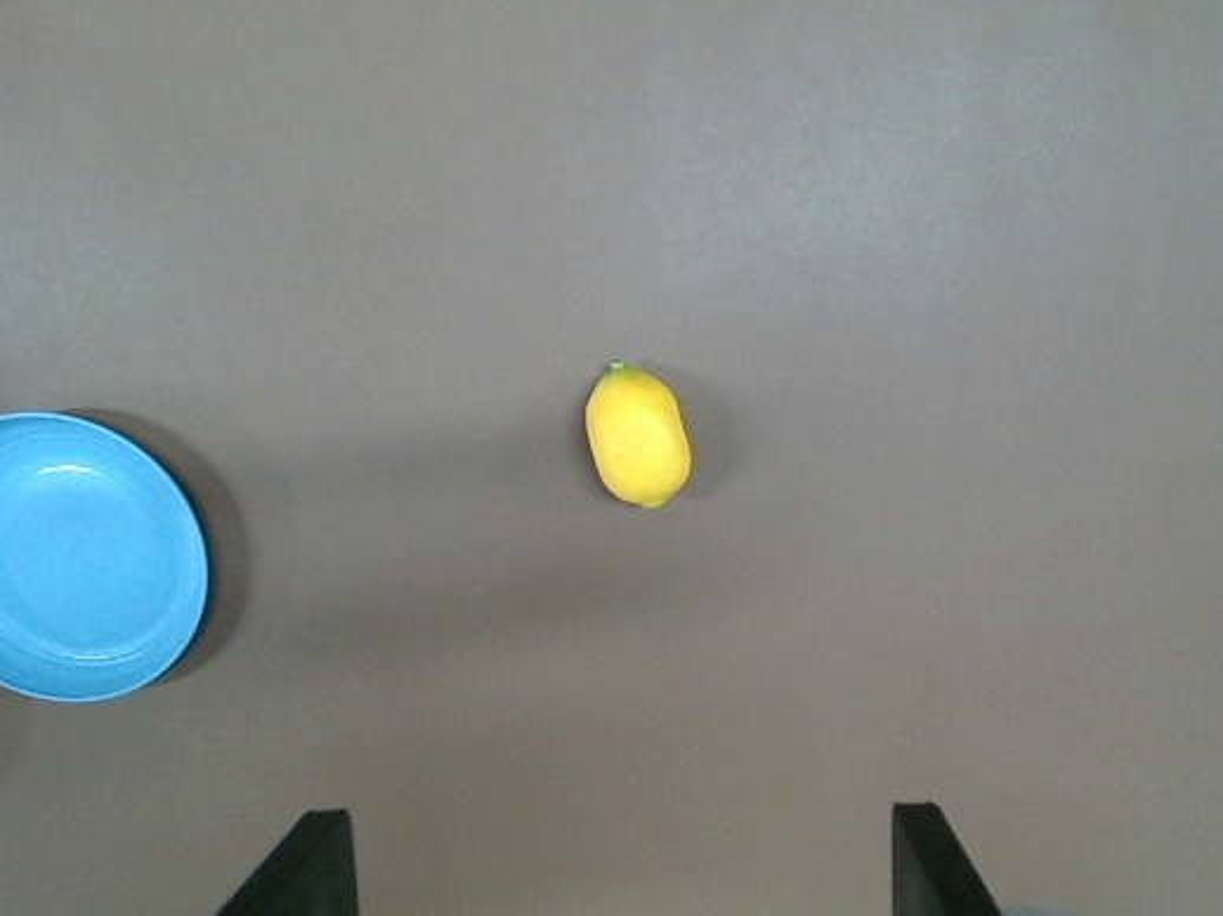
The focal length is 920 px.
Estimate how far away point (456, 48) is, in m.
0.554
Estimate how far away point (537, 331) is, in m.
0.591
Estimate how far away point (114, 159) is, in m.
0.568
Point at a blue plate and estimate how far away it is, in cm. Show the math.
Location: (62, 541)
Edges: (66, 416), (66, 699)
Apparent size = 699 - 416 = 283 px
Real size ≈ 19.6 cm
Distance = focal length * real size / apparent size = 920 * 19.6 / 283 = 63.7 cm
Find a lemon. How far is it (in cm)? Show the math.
Location: (641, 447)
Edges: (616, 361), (656, 505)
Apparent size = sqrt((656 - 616)^2 + (505 - 361)^2) = 149 px
Real size ≈ 9.3 cm
Distance = focal length * real size / apparent size = 920 * 9.3 / 149 = 57.4 cm
